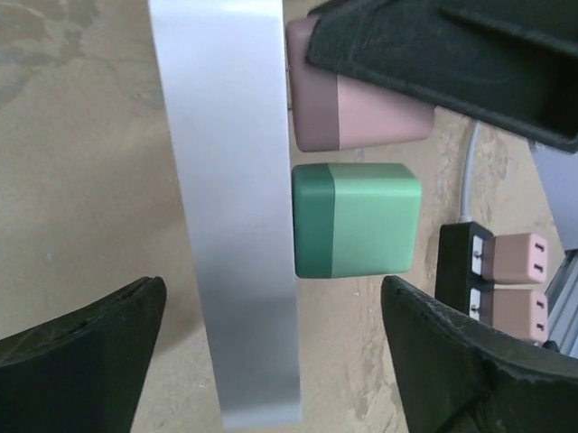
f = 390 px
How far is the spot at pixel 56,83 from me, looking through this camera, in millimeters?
approximately 194 mm
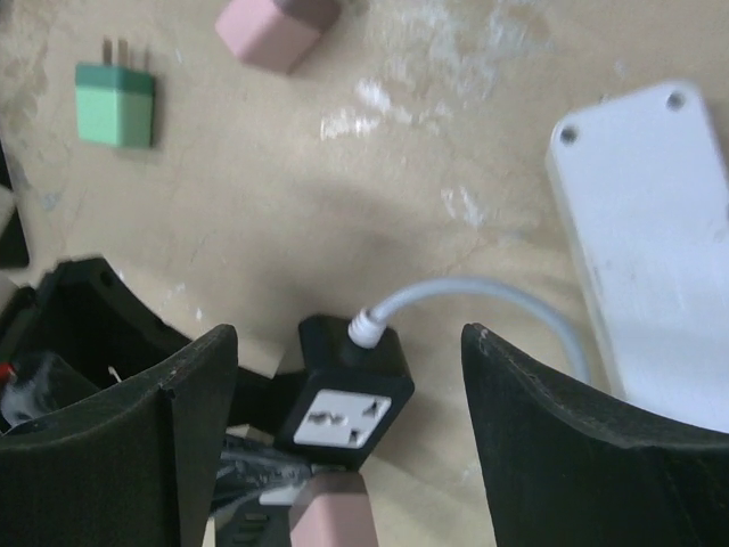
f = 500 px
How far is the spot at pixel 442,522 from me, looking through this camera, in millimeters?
approximately 269 mm
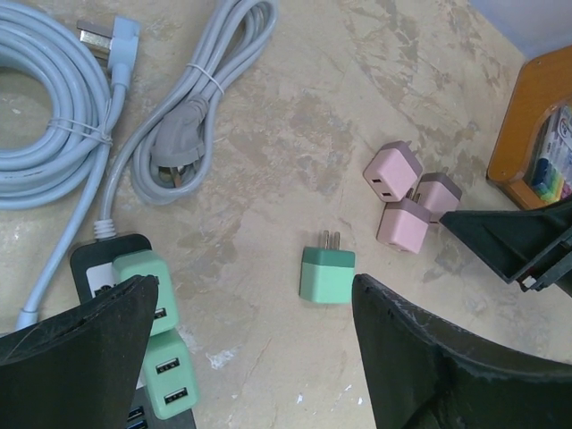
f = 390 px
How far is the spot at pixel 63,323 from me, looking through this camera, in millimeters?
approximately 91 mm
